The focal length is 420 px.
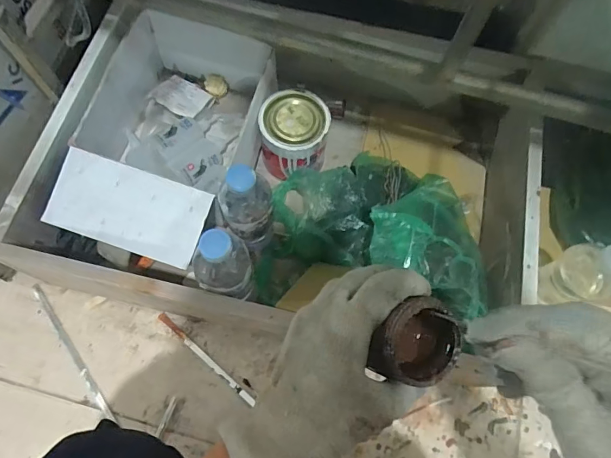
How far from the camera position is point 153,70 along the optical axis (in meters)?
0.673

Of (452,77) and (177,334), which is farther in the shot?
(177,334)

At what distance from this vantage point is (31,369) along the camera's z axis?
569mm

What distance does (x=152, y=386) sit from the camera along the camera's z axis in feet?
1.877

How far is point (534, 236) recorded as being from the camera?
50.4 centimetres

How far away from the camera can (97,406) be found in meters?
0.561

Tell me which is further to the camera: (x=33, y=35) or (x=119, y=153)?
(x=119, y=153)

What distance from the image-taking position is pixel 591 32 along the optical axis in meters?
0.548

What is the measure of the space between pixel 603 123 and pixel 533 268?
0.182m

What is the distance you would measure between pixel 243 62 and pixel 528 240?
51.9cm

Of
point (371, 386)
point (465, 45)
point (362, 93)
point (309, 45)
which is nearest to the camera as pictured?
point (371, 386)

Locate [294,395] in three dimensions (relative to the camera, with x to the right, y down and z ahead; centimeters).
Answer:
(-0.6, 9.2, 23.5)

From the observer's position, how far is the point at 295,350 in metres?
0.249

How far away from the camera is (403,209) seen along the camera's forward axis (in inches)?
20.75

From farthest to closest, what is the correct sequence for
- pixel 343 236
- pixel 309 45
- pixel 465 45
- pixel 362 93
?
pixel 362 93
pixel 343 236
pixel 309 45
pixel 465 45

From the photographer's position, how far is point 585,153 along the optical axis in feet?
1.849

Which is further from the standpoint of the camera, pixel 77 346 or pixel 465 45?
pixel 77 346

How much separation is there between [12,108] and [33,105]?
30mm

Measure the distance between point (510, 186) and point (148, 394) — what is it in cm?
56.1

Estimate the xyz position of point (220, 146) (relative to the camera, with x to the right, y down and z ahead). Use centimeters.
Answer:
(-12.7, -12.4, 63.7)

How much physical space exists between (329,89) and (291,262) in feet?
0.989

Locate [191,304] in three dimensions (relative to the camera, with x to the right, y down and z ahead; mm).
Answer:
(-133, 89, 497)

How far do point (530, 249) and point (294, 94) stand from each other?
1.185 ft
